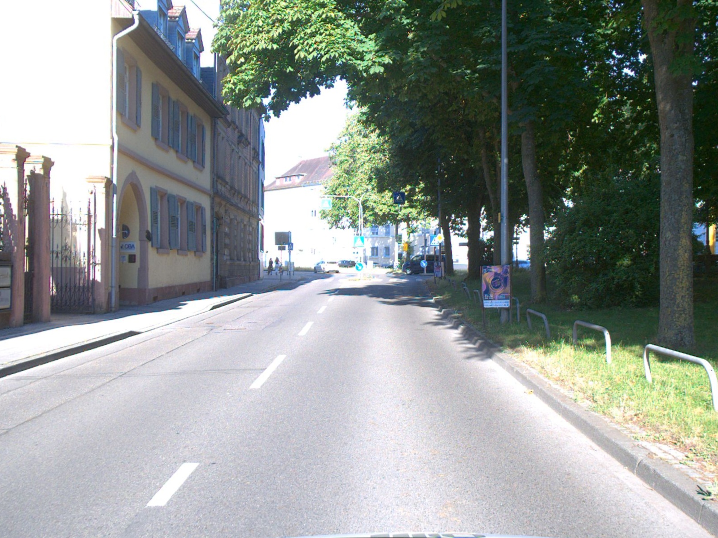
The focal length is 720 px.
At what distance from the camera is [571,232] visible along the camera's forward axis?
16.9m

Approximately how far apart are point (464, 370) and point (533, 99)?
10453mm

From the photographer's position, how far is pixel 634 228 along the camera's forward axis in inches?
631

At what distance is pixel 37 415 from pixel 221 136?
2980 cm

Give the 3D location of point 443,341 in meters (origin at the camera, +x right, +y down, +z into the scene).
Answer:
(1.57, 1.30, 13.46)

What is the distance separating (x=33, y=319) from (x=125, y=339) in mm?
2943

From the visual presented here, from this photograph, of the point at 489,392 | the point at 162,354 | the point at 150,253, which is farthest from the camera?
the point at 150,253

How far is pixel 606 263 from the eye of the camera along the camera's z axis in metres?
17.0

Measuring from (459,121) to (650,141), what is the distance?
7.93 meters

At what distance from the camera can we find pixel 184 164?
28.8 metres

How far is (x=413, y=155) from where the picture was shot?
135 feet

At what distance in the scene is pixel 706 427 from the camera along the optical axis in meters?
5.69

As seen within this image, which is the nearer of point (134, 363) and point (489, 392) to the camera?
point (489, 392)

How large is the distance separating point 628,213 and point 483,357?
7049mm

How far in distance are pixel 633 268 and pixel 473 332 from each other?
14.7 feet

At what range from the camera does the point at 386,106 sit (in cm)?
2685

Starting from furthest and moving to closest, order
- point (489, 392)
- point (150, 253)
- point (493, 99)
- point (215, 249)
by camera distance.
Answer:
point (215, 249) → point (150, 253) → point (493, 99) → point (489, 392)

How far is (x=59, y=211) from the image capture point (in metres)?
20.1

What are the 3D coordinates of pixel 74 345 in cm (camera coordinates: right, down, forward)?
(-485, 125, 1261)

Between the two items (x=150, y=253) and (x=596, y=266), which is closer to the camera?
(x=596, y=266)

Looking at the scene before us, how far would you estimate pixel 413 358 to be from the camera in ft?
36.1

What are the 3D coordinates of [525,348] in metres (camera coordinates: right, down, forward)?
(2.55, 1.16, 11.03)

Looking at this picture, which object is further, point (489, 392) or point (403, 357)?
point (403, 357)
